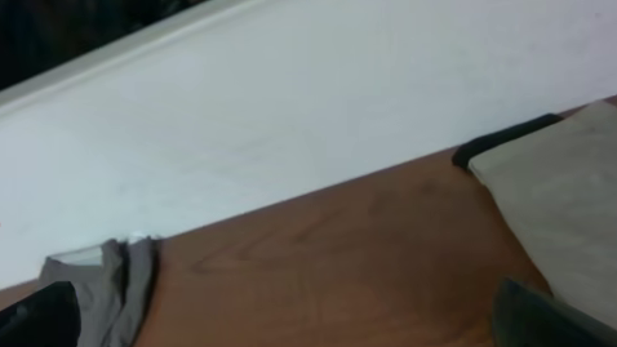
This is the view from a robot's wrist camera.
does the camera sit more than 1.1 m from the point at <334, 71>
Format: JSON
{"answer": false}
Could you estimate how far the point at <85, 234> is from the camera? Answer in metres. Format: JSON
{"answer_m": 0.800}
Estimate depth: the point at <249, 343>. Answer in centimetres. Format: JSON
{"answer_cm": 59.9}
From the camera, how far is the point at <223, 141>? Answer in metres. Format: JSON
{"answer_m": 0.690}
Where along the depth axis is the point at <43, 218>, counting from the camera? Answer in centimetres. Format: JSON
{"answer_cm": 76.5}
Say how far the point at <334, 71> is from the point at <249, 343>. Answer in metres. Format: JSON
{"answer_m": 0.416}
